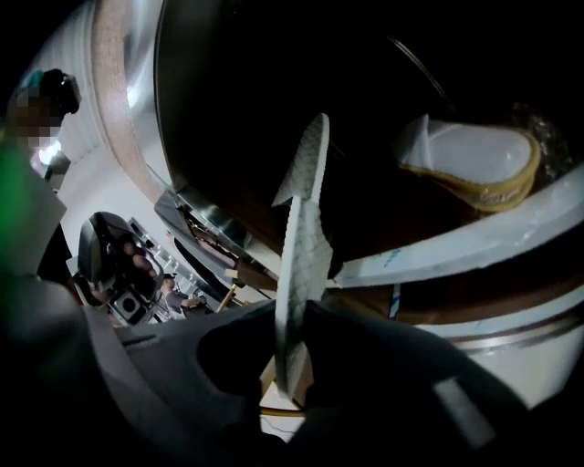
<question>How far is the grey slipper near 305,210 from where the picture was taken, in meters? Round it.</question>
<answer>Roughly 0.10 meters.</answer>
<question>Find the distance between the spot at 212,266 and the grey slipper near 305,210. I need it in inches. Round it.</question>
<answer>Just about 22 inches.</answer>
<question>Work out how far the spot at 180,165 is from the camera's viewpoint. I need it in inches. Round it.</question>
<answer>About 5 inches from the camera.</answer>
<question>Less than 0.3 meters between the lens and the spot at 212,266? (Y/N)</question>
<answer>N</answer>
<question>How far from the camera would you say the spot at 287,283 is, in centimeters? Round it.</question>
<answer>It's roughly 9 centimeters from the lens.</answer>
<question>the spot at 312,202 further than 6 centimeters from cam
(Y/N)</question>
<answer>Y</answer>
